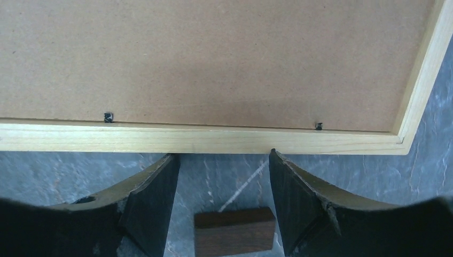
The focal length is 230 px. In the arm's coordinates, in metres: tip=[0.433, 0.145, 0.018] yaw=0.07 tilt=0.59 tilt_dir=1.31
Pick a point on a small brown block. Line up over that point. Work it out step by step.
Small brown block: pixel (235, 232)
Where the gripper would land: (222, 155)
Error right in the picture ≈ 0.008 m
Error up in the picture ≈ -0.060 m
Picture right, in the arm's axes = (cos(yaw), sin(yaw)) = (cos(0.07), sin(0.07)) = (0.998, 0.070)
Picture up, in the arm's axes = (-sin(yaw), cos(yaw)) = (-0.070, 0.998)
Move = error right × picture right + error up × picture up = 0.008 × (0.998, 0.070) + (-0.060) × (-0.070, 0.998) = (0.012, -0.059) m
Goal = tip + move = (0.433, 0.145) + (0.012, -0.059) = (0.445, 0.086) m
Length of the move = √(0.012² + (-0.059)²) = 0.060 m
Lined up before the move (within 0.02 m)? 0.060 ≥ 0.02, so no
